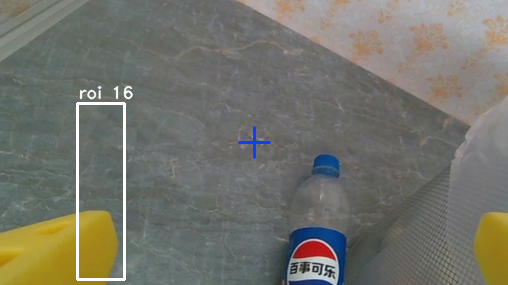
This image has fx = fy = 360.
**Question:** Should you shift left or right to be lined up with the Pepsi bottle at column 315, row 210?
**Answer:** right

